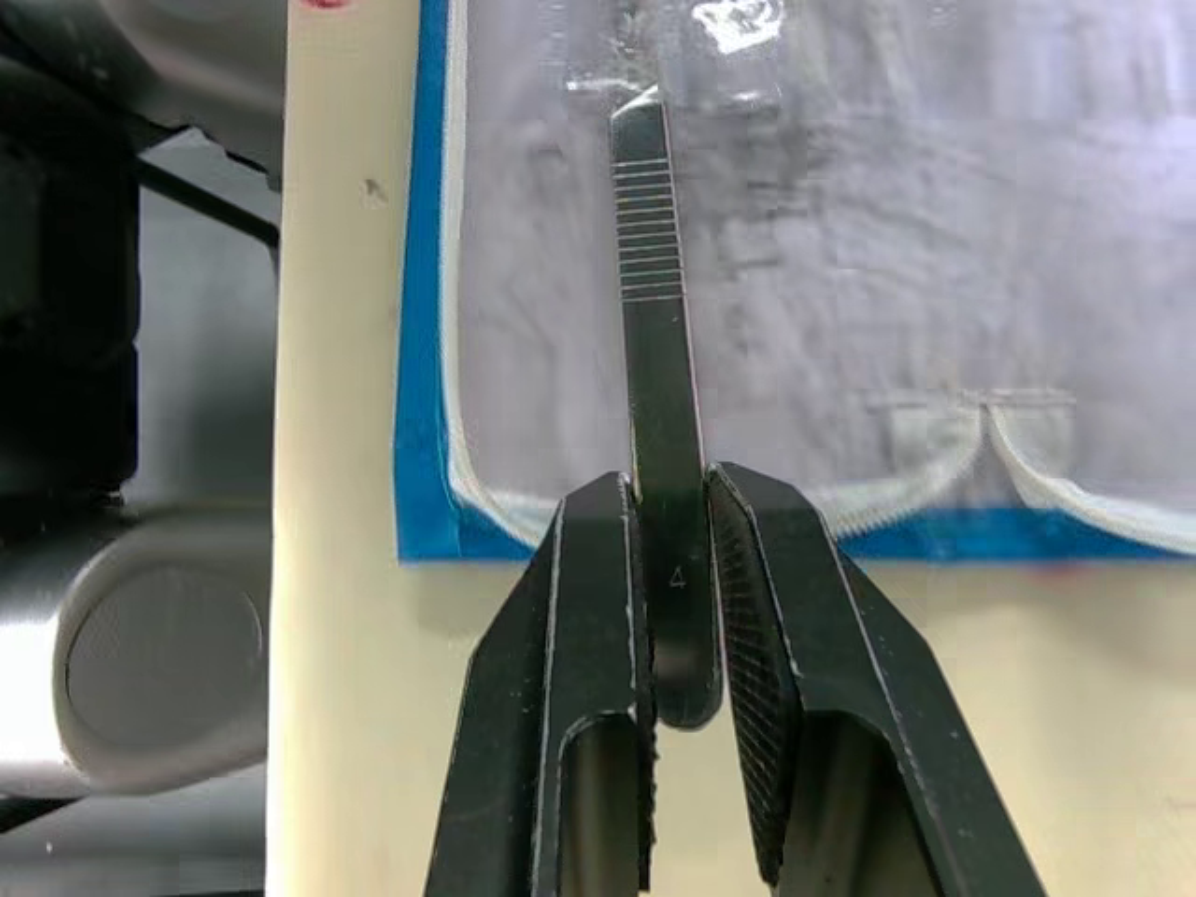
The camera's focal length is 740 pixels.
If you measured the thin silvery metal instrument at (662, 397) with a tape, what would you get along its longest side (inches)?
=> 3.6 inches
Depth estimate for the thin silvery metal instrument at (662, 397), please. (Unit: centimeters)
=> 10.7 centimeters
